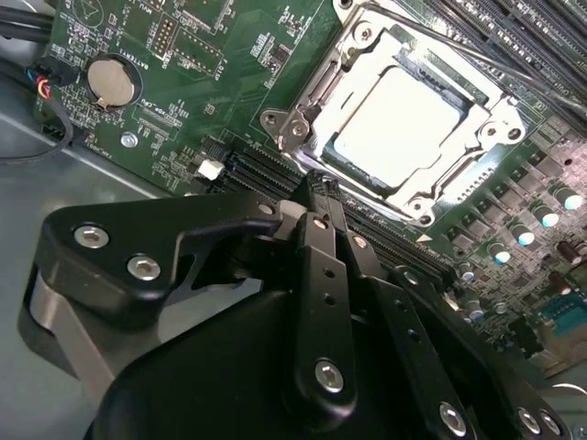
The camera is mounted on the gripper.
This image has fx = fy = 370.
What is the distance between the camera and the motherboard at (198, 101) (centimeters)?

16.2 cm

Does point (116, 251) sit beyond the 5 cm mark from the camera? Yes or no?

Yes

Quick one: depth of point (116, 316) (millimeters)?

67 mm

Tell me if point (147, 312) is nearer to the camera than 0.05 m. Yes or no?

No

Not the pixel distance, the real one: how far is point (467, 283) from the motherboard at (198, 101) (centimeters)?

17.4 cm

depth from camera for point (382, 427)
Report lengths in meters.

0.065 m

